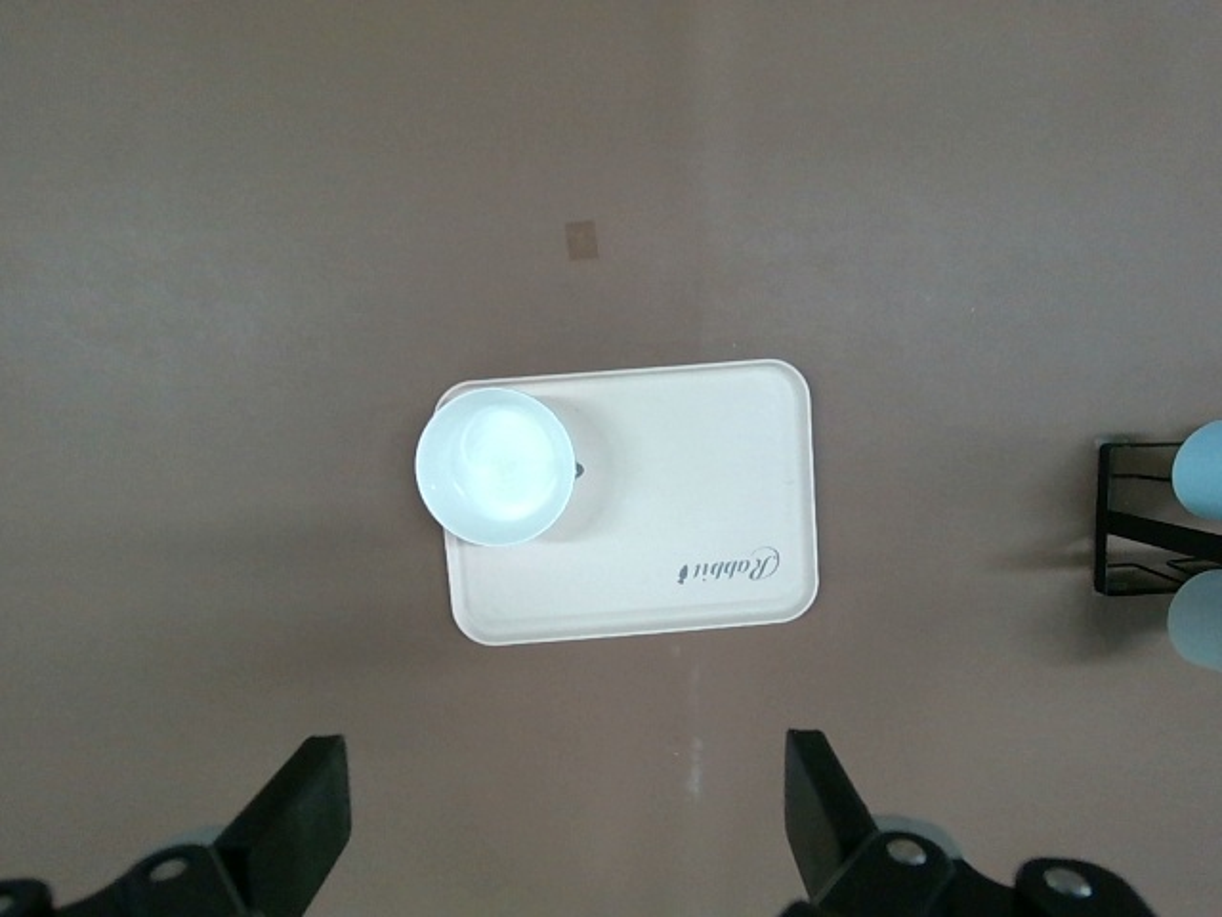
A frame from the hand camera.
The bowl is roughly 12.1 cm across.
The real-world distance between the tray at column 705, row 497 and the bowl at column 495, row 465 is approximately 17.4 cm.
